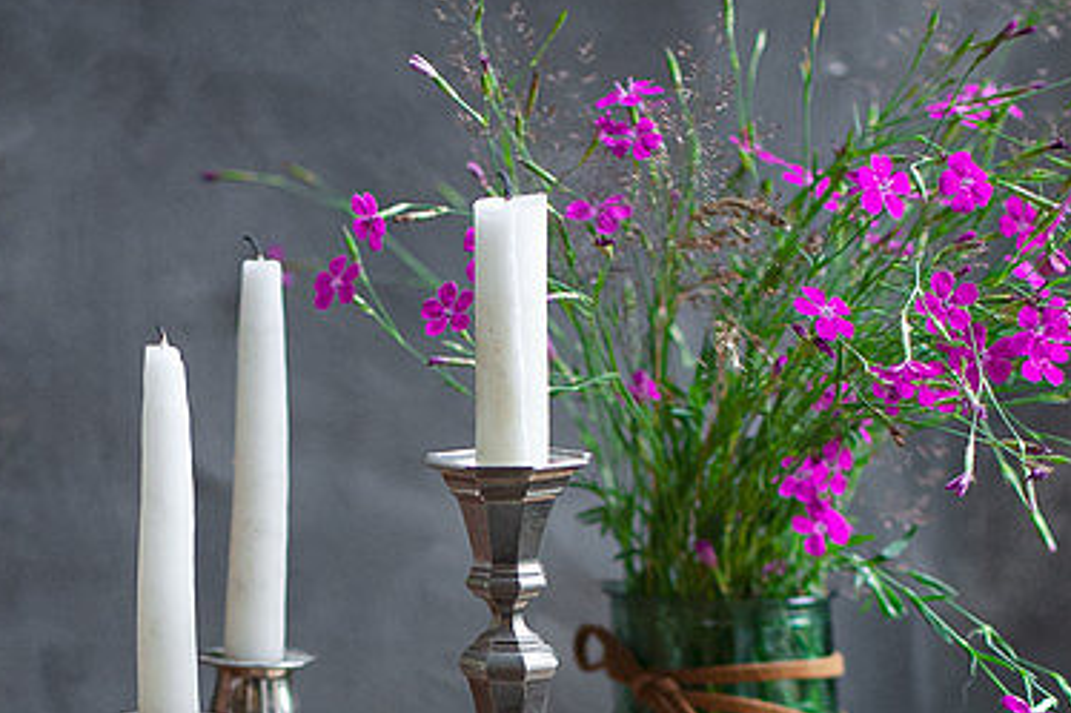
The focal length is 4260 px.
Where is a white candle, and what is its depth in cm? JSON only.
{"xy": [259, 473], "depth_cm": 152.0}
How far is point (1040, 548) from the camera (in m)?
1.798
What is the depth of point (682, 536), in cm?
162.9
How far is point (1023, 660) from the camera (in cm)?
180.1
